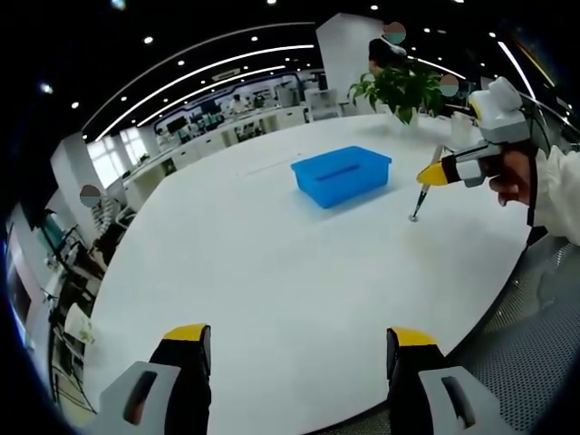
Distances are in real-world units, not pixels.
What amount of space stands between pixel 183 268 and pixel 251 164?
1.383 feet

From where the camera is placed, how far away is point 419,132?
0.622 meters

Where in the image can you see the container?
(342, 175)

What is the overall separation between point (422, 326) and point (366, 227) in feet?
0.526

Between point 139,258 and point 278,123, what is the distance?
253.4cm

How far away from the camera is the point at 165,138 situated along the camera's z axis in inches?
154.49

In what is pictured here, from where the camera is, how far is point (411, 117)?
1.625 feet

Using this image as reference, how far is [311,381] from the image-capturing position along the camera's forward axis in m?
0.137

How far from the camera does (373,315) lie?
0.173 meters

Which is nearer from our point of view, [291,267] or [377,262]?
[377,262]

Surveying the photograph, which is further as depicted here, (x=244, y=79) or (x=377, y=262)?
(x=244, y=79)

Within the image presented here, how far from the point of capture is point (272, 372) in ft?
0.487

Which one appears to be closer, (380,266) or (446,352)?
(446,352)

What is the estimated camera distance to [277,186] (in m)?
0.421

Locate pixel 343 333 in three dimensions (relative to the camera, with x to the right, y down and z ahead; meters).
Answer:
(0.041, 0.096, 0.167)

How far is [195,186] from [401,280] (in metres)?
0.651

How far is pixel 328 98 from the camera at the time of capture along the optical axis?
87.55 inches

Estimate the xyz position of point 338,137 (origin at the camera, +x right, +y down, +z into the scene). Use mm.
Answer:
(145, -376, 655)
